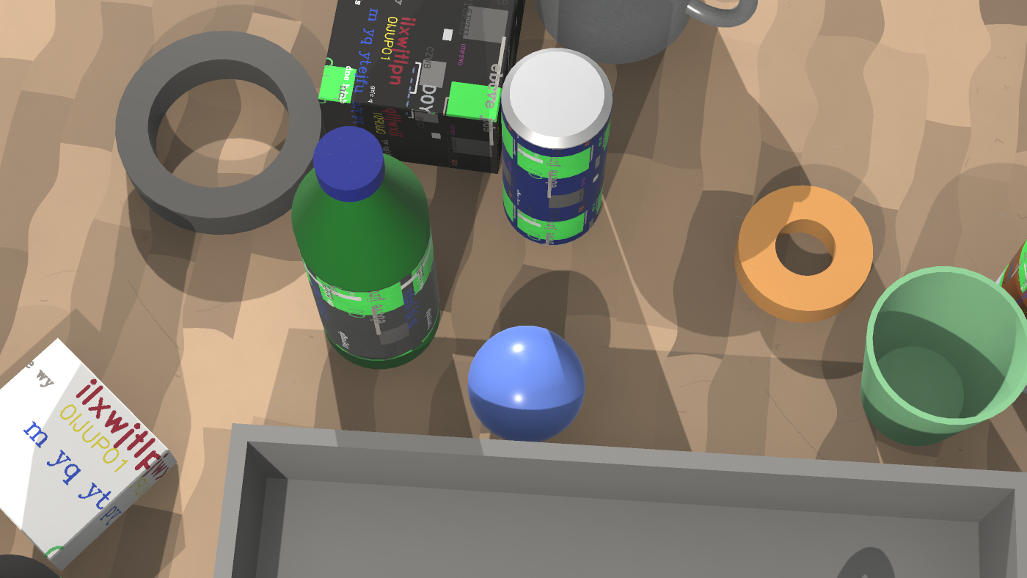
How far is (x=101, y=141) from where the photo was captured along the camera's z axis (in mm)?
1001

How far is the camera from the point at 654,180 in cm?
99.3

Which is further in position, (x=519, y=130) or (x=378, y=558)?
(x=378, y=558)

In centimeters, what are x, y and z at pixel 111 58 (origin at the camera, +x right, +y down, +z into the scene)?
(-22.5, -12.9, 101.9)

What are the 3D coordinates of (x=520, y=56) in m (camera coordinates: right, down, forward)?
(0.004, -0.130, 1.019)

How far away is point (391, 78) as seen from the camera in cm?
93.9

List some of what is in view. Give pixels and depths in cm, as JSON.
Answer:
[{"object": "can", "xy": [554, 144], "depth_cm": 85.6}]

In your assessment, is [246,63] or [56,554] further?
[246,63]

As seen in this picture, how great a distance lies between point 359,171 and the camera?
2.543 ft

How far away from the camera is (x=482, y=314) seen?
3.172 ft

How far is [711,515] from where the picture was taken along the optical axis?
0.927 m

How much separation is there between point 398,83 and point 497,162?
7.6cm

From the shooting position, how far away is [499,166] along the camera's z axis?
99.6 cm

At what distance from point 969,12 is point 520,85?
0.308 meters

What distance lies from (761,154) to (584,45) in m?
0.114

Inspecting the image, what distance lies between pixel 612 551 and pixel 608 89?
234 mm

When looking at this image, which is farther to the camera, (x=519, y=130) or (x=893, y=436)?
(x=893, y=436)

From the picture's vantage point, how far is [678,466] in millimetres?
861
